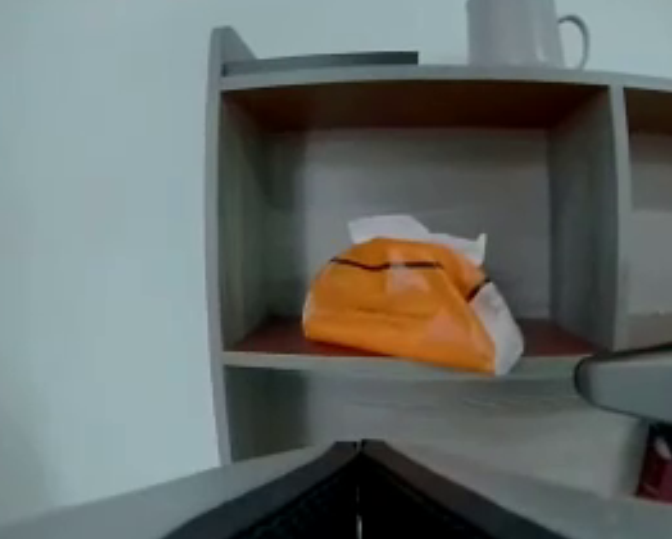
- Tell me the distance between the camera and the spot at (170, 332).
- approximately 447 millimeters
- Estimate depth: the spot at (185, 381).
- approximately 449 millimeters
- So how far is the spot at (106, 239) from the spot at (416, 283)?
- approximately 396 millimeters
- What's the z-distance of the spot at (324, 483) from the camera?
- approximately 91 millimeters
